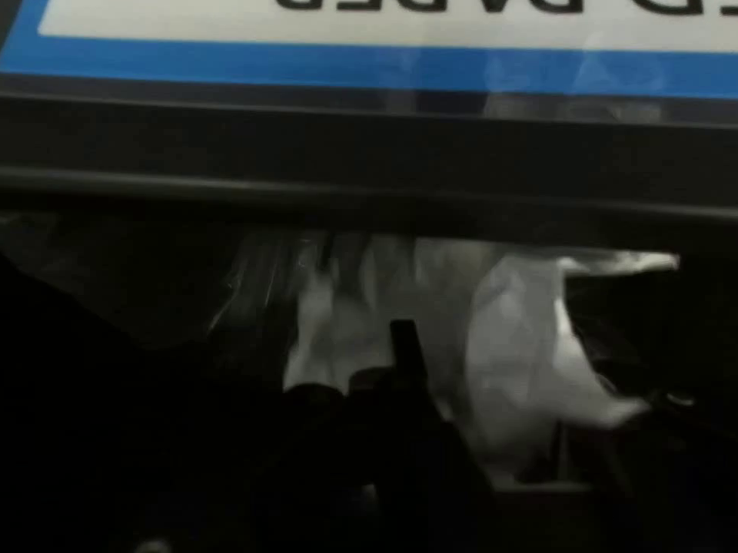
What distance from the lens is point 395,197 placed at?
4.33 inches

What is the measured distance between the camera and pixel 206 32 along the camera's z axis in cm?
12.5

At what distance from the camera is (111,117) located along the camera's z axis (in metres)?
0.119

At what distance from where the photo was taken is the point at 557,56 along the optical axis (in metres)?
0.116

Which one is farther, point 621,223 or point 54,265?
point 54,265

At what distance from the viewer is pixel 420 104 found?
115mm

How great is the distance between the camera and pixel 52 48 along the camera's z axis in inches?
4.96

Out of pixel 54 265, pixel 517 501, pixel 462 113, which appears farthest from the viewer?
pixel 54 265

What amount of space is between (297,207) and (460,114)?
38mm

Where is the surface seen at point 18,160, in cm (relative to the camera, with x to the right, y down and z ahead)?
(-7.4, -2.5, 11.7)

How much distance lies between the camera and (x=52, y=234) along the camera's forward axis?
0.716ft

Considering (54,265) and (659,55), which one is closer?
(659,55)

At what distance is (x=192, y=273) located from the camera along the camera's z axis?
0.338 metres

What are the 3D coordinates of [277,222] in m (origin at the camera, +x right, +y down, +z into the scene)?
(-0.020, -0.012, 0.122)

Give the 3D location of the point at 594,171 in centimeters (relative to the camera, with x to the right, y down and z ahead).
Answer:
(4.2, -2.0, 10.7)

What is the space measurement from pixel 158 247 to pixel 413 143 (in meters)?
0.216

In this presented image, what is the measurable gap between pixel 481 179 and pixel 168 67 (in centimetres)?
7.2

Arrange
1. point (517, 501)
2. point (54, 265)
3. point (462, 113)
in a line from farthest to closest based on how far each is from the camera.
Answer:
point (54, 265) > point (462, 113) > point (517, 501)

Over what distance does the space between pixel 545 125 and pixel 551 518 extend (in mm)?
71

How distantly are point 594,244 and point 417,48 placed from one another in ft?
0.179

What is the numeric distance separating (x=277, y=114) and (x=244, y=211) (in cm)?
2.1

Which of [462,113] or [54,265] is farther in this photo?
[54,265]

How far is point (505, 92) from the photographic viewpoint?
0.375 feet
